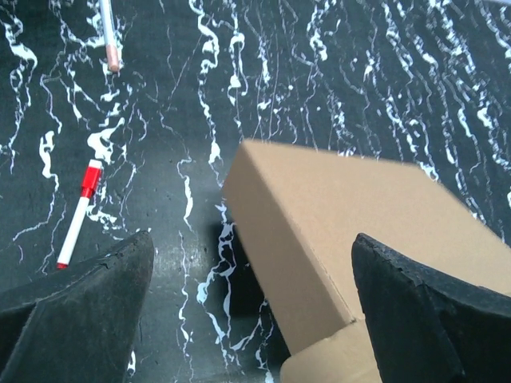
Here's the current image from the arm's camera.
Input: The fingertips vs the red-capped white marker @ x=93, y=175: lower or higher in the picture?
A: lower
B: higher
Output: A
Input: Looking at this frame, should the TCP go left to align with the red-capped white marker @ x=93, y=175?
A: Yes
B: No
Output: A
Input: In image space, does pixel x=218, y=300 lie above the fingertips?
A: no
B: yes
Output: A
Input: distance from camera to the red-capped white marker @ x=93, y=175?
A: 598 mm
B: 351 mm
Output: B
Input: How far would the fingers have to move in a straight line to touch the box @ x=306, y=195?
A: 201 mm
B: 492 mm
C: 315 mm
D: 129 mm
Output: D
